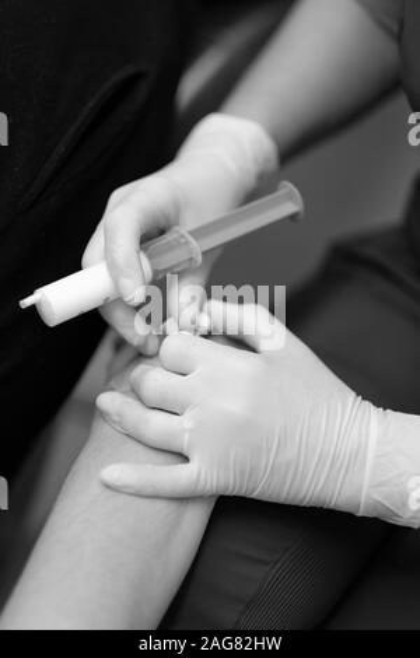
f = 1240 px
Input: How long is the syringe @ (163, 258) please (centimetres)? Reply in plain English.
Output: Measured along its longest side, the syringe @ (163, 258) is about 18.1 centimeters.
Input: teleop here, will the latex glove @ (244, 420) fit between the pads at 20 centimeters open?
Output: yep
